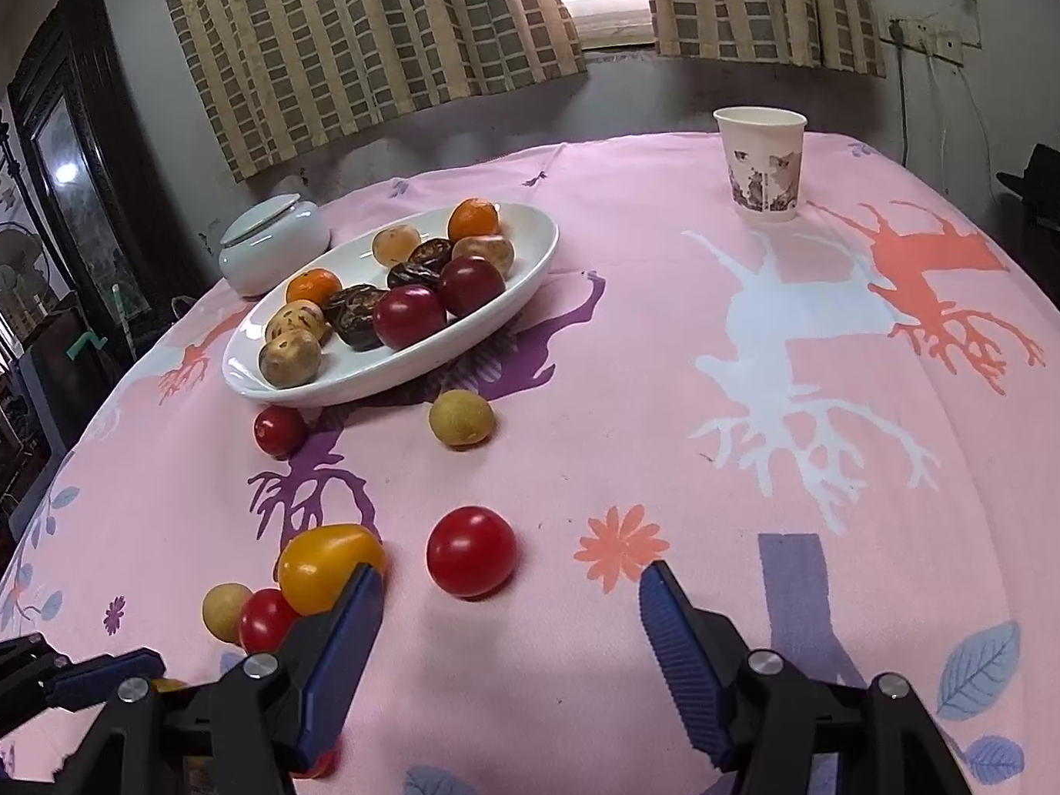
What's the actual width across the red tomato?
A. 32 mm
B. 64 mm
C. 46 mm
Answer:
A. 32 mm
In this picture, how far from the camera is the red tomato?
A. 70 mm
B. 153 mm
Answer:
B. 153 mm
